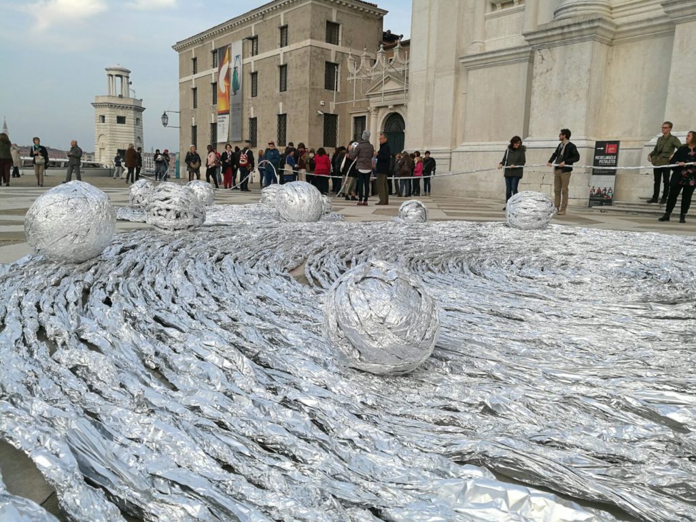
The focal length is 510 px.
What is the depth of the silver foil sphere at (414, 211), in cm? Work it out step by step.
Endpoints: (398, 211), (427, 211)
Real size ≈ 37.1 cm
Size in the image = 427 - 398 = 29 px
Depth = focal length * real size / size in the image = 510 * 37.1 / 29 = 652.4 cm
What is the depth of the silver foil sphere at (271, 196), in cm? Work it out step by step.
Endpoints: (276, 183), (268, 206)
Real size ≈ 34.7 cm
Size in the image = sqrt((276 - 268)^2 + (206 - 183)^2) = 24 px
Depth = focal length * real size / size in the image = 510 * 34.7 / 24 = 737.4 cm
